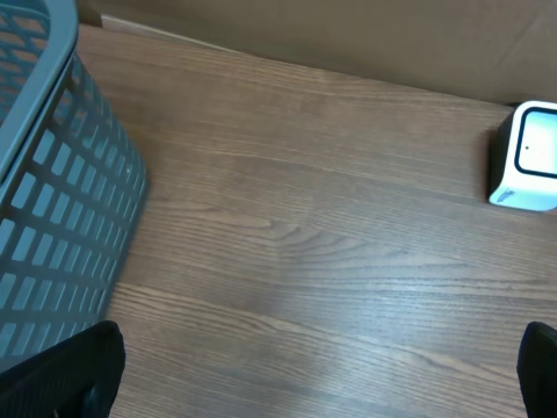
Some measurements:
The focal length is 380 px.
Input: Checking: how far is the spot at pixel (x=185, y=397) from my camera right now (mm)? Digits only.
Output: 462
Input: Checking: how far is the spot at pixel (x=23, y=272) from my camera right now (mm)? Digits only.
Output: 312
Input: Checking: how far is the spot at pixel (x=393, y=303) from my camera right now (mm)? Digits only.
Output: 470
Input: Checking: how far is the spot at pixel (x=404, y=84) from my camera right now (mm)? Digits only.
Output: 569
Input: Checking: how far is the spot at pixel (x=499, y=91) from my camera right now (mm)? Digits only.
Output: 526
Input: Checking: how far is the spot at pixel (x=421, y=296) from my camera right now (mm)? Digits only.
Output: 469
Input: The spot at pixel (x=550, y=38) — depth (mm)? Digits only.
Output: 423
